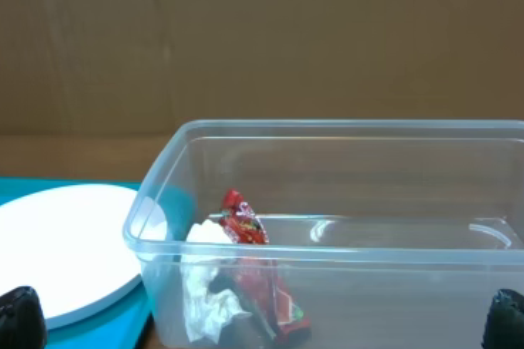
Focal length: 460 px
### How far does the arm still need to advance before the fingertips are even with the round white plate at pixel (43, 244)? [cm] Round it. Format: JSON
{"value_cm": 26}

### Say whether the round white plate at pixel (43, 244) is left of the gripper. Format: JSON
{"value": true}

